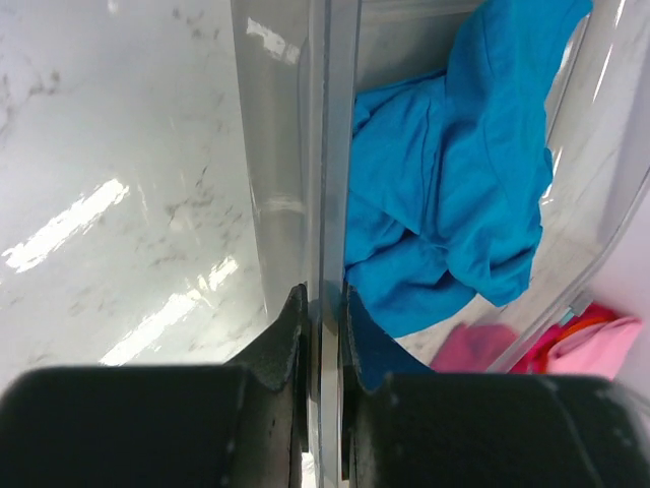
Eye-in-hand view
Query: So how far away from us is the spot at (x=611, y=249) in this picture?
A. 1305 millimeters B. 359 millimeters C. 684 millimeters D. 2488 millimeters
Result: C. 684 millimeters
Query: In terms of distance from the camera, does the spot at (x=3, y=370) exceed the spot at (x=62, y=70)?
A. No B. Yes
Result: B. Yes
Query: Find the distance between the spot at (x=129, y=158) and the camera.
A. 298 millimeters B. 100 millimeters C. 172 millimeters
Result: C. 172 millimeters
Query: how far apart the spot at (x=129, y=158) and the spot at (x=571, y=356)
A. 519 millimeters B. 1218 millimeters C. 795 millimeters
Result: C. 795 millimeters
